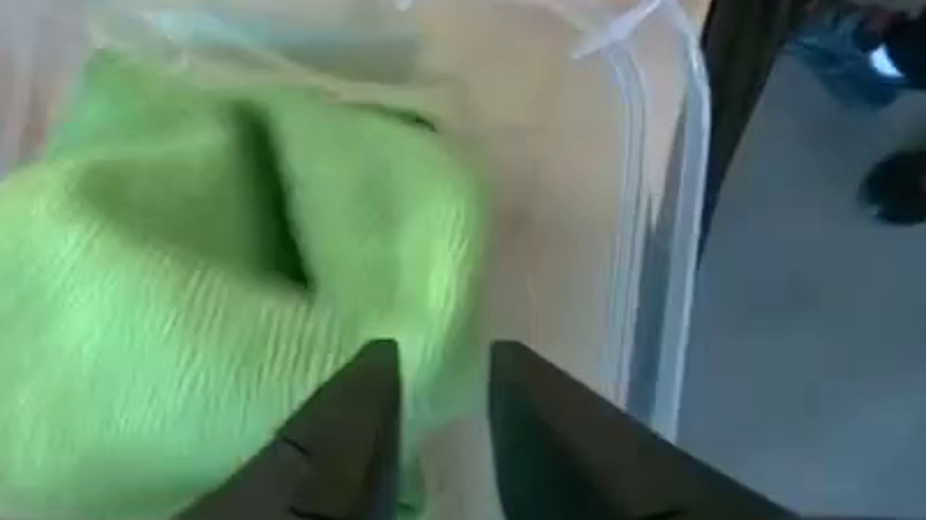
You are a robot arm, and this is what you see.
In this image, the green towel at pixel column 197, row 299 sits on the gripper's left.
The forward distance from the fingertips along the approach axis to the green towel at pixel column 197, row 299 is 54 mm.
